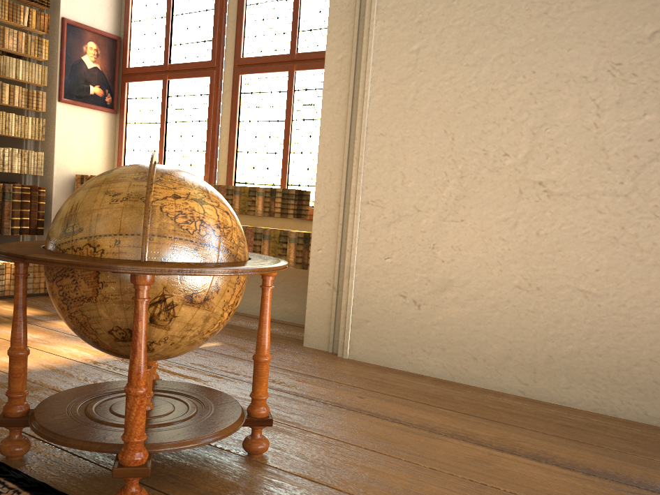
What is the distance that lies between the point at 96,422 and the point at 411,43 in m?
3.71

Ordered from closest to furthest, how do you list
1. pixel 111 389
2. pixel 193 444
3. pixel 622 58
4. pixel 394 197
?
pixel 193 444, pixel 111 389, pixel 622 58, pixel 394 197

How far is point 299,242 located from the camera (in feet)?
19.6

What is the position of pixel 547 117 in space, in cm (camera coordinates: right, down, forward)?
(155, -92, 444)

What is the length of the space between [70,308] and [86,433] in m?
0.52

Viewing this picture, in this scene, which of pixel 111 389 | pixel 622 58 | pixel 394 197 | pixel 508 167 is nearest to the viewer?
pixel 111 389

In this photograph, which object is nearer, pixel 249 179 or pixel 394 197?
pixel 394 197

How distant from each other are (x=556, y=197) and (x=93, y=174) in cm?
598

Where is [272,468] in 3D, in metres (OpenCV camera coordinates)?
(-0.27, 1.05, 2.90)

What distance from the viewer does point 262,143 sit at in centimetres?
701

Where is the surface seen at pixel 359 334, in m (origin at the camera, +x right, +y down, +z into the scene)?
(0.25, 0.74, 5.24)

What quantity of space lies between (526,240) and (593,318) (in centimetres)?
71

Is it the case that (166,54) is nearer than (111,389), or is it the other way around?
(111,389)

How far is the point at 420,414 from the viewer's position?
3916 millimetres

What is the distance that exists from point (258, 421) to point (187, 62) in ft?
18.6

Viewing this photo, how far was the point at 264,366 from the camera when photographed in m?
3.00

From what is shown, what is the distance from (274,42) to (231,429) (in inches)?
204

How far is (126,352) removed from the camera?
263cm

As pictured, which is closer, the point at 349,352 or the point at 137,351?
the point at 137,351

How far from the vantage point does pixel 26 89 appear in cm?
721

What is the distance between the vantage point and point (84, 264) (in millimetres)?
2246

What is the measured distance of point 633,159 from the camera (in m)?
4.15

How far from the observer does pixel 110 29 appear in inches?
319
